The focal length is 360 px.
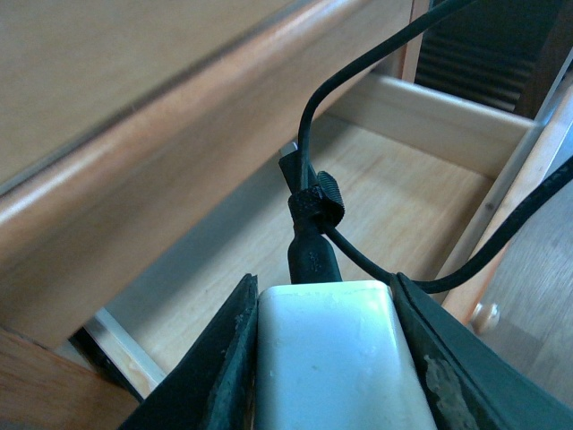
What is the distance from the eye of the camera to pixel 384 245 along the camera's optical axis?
0.329m

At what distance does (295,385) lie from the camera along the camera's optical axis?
73 millimetres

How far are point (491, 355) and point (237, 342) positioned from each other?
48 millimetres

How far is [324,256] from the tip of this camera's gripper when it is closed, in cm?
1.3

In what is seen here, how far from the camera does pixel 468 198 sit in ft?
1.152

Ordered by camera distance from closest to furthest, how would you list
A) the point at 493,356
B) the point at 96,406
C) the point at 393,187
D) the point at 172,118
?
1. the point at 493,356
2. the point at 172,118
3. the point at 96,406
4. the point at 393,187

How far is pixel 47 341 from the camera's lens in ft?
0.590

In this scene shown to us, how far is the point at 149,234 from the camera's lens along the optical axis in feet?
0.675

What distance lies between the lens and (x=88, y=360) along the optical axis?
0.722 ft

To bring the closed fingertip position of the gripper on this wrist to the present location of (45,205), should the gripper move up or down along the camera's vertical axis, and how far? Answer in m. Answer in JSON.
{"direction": "up", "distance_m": 0.027}

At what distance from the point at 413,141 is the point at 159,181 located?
297 mm

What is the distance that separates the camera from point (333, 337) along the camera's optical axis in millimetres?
79

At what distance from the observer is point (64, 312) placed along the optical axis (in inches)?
7.08

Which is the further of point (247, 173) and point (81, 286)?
point (247, 173)

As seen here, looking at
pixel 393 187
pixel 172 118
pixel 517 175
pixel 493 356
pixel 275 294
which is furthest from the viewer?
pixel 393 187

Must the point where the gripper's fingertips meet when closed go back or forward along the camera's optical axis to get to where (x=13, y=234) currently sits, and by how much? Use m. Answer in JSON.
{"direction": "forward", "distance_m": 0.034}

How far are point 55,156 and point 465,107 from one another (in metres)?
0.331

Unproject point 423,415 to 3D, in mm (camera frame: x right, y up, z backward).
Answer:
(26, -37, -68)

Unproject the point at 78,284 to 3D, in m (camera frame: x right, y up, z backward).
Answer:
(-0.105, -0.033, -0.180)

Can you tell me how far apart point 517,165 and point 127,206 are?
291mm

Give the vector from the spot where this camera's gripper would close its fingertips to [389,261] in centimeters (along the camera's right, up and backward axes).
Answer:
(8.3, -1.5, -21.7)

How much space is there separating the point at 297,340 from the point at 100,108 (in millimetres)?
156

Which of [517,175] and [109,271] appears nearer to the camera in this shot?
[109,271]

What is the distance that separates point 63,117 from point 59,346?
4.77 inches

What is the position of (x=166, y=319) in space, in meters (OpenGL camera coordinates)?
(-0.104, -0.085, -0.307)

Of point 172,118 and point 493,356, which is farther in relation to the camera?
point 172,118

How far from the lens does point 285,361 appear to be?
0.251 feet
